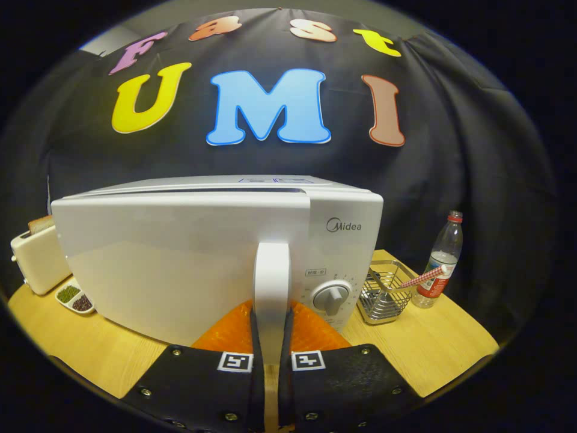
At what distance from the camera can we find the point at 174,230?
0.407ft

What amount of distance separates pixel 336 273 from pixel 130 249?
0.601 ft

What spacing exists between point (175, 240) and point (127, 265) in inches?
2.75

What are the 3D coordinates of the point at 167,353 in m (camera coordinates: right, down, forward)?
(-0.056, 0.074, 0.057)

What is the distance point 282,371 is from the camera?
0.197ft

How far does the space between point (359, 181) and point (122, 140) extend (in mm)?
771

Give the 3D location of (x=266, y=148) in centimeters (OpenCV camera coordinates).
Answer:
(-5.7, -21.5, 50.8)

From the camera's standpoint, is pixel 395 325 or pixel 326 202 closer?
pixel 326 202

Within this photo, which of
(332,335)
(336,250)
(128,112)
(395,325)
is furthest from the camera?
(128,112)

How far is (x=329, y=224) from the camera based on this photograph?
0.486 feet

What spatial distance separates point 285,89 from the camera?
460 millimetres

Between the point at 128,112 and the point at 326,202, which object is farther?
the point at 128,112

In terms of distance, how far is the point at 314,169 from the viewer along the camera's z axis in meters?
0.529

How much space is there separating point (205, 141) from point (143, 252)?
469 millimetres

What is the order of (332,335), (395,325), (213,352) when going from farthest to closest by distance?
(395,325) → (332,335) → (213,352)

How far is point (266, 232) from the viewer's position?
0.438ft

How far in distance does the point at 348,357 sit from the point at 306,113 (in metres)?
0.585

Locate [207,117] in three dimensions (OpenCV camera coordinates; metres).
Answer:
(-0.224, -0.332, 0.466)

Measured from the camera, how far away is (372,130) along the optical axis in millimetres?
500

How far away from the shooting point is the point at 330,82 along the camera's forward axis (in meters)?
0.457

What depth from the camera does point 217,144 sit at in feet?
1.615

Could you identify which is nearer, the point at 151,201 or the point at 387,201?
the point at 151,201

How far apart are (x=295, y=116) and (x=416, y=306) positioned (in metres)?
0.605
